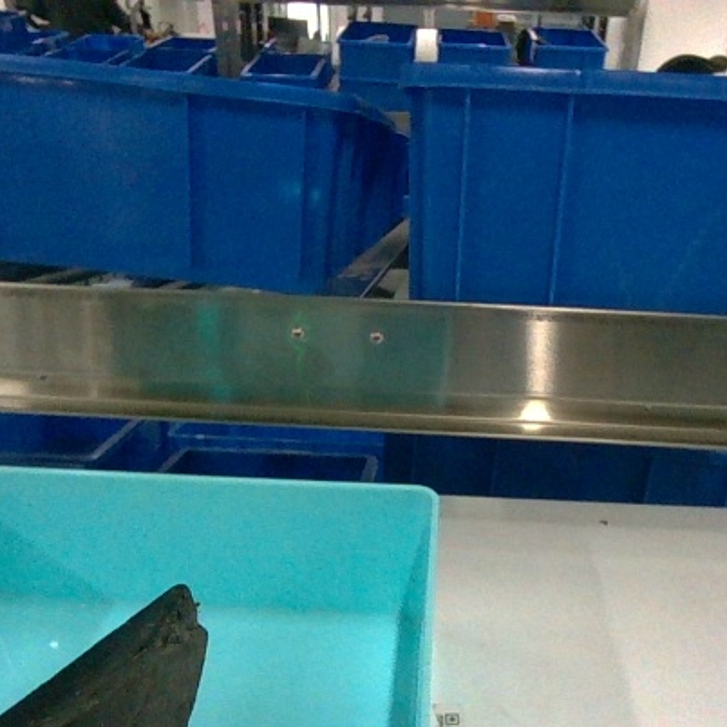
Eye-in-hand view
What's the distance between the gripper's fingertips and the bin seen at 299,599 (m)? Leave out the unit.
0.393
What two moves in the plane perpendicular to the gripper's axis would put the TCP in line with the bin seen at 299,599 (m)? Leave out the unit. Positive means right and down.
[-0.104, 0.252]
